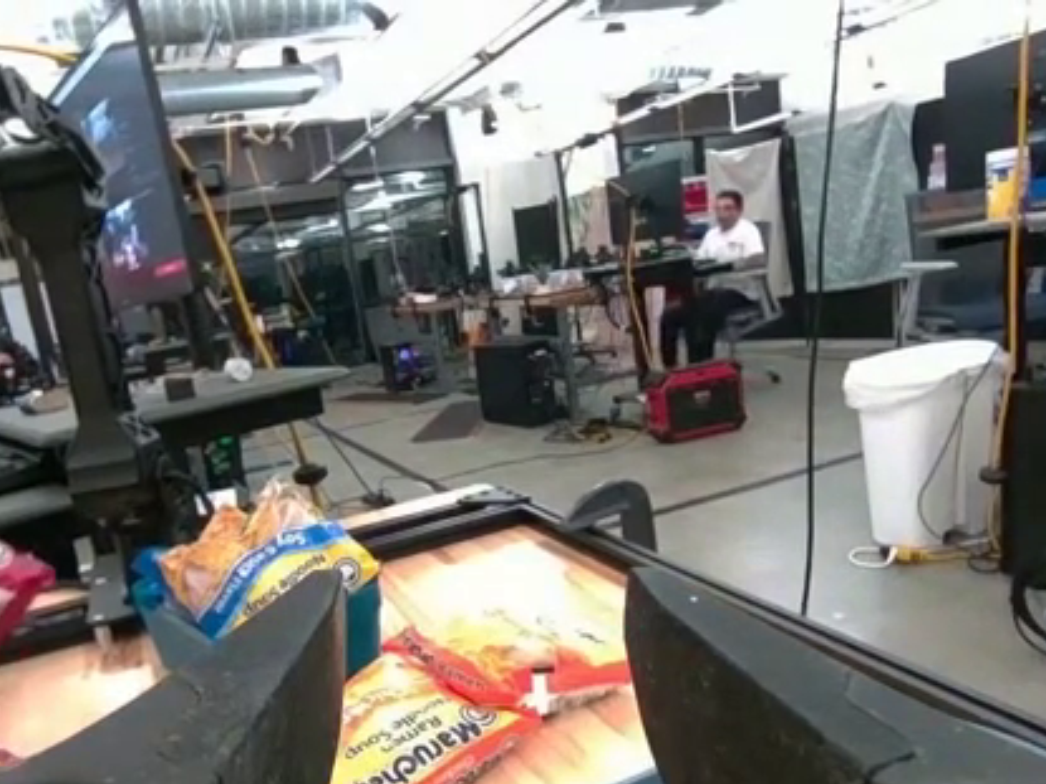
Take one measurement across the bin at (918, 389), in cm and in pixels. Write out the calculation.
Physical size ~ 59.1 cm
Opposite edges: (918, 345), (955, 528)
Size in pixels = sqrt((955 - 918)**2 + (528 - 345)**2) = 187 px
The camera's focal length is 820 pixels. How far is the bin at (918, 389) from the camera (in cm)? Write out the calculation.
Distance from the camera = focal length * physical size / size in pixels = 820 * 59.1 / 187 = 259.2 cm
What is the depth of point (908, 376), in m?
2.440
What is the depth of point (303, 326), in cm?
558.4
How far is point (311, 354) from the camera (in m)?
5.633
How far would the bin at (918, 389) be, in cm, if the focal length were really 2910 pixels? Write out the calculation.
Distance from the camera = focal length * physical size / size in pixels = 2910 * 59.1 / 187 = 919.7 cm
